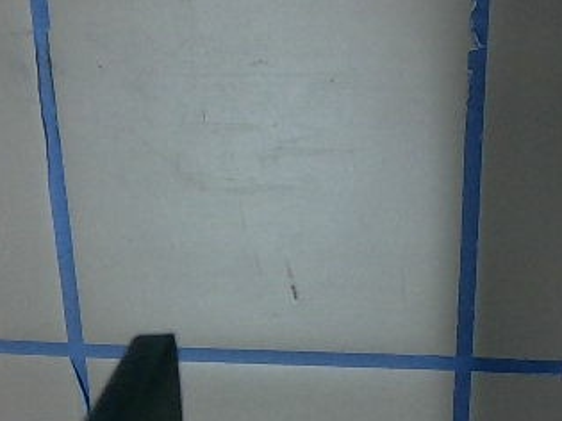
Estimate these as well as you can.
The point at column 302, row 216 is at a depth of 48.1 centimetres.
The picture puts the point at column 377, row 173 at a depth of 46.4 centimetres.
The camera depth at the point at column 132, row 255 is 50.7 centimetres.
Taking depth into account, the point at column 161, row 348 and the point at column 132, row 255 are 37.4 centimetres apart.
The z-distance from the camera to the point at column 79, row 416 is 55.6 centimetres.
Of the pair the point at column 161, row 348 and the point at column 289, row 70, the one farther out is the point at column 289, row 70.
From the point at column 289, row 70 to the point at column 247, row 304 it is 14.5 centimetres.
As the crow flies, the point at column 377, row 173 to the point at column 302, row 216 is 5.0 centimetres.
